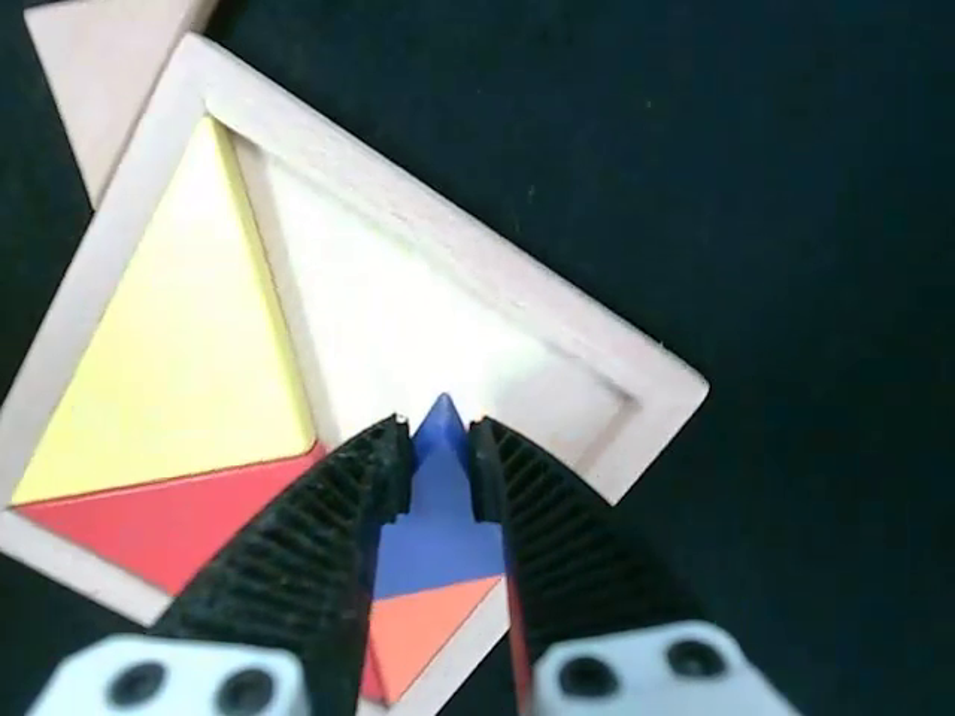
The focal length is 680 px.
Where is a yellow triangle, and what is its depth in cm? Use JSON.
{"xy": [179, 358], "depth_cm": 15.0}
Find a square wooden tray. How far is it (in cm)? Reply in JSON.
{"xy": [448, 225], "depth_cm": 14.2}
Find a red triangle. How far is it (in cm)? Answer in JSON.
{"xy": [166, 524], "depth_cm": 16.0}
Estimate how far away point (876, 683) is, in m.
0.186
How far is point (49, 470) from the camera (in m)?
0.156
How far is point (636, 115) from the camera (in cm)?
14.1
